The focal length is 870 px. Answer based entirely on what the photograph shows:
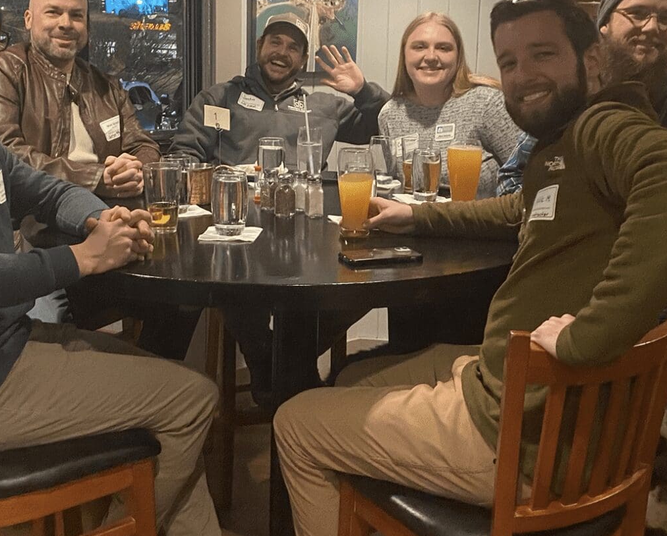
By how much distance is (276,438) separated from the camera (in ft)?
5.63

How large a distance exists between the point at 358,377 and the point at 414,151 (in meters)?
0.77

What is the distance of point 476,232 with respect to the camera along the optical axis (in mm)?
2029

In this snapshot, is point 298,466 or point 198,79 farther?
point 198,79

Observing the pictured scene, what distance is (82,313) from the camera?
2.44 meters

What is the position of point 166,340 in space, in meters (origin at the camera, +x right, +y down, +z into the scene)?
(-0.52, 0.22, 2.69)

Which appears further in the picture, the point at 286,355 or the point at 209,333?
the point at 209,333

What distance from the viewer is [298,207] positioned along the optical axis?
7.68 ft

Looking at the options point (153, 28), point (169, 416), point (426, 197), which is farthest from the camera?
point (153, 28)

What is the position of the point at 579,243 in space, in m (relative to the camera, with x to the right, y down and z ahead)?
(0.40, -0.04, 1.42)

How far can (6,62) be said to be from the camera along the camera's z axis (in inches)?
114

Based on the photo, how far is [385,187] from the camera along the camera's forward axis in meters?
2.61

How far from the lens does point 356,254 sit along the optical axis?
5.87 ft

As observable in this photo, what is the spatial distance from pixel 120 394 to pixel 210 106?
181 centimetres

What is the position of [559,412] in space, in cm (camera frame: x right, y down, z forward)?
(34, 22, 133)

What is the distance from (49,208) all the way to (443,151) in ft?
4.90

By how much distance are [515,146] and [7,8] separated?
1868 millimetres

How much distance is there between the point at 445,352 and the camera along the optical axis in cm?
193

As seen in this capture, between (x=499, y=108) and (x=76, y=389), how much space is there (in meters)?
1.96

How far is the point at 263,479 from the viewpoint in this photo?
2889 mm

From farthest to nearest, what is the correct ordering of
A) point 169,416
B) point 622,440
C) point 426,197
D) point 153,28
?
point 153,28
point 426,197
point 169,416
point 622,440

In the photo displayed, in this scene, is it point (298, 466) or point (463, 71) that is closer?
point (298, 466)

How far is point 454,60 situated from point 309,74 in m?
0.84
